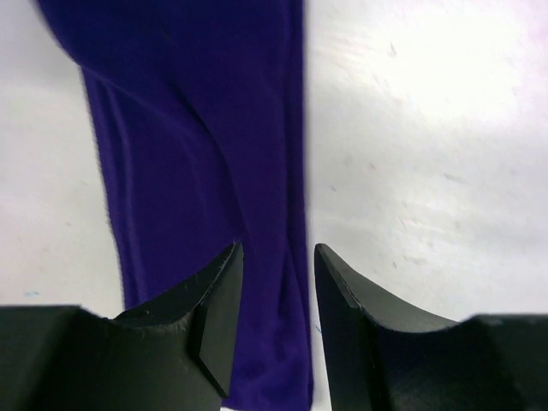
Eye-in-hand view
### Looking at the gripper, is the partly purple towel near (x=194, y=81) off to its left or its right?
left

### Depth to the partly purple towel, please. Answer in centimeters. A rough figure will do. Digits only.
20

